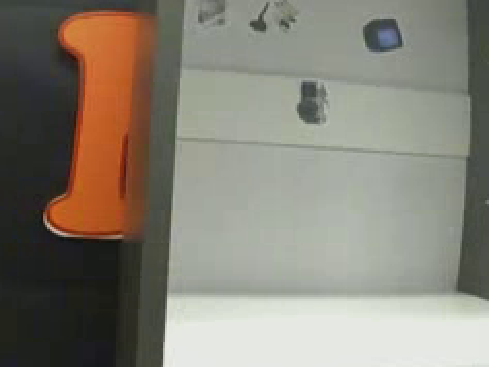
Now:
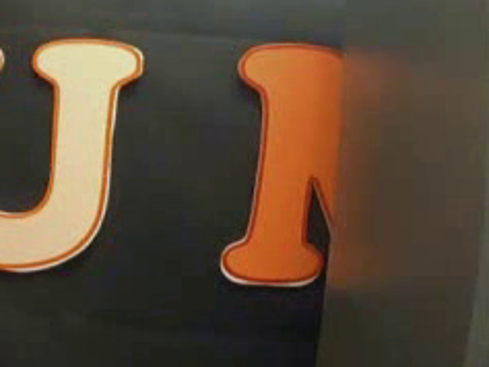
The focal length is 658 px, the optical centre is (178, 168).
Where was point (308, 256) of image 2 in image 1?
[121, 209]
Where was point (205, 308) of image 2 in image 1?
[23, 259]
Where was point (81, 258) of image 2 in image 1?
out of view
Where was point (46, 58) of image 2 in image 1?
out of view
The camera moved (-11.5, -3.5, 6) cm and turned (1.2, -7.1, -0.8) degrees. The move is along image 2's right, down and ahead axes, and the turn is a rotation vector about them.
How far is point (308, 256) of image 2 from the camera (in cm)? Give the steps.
Match in image 1: (121, 209)
Lens distortion: too large to triangulate
Depth by eye ≈ 69.9 cm
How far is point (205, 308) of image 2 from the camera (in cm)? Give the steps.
Match in image 1: (23, 259)
Lens distortion: too large to triangulate
Depth by eye ≈ 71.6 cm
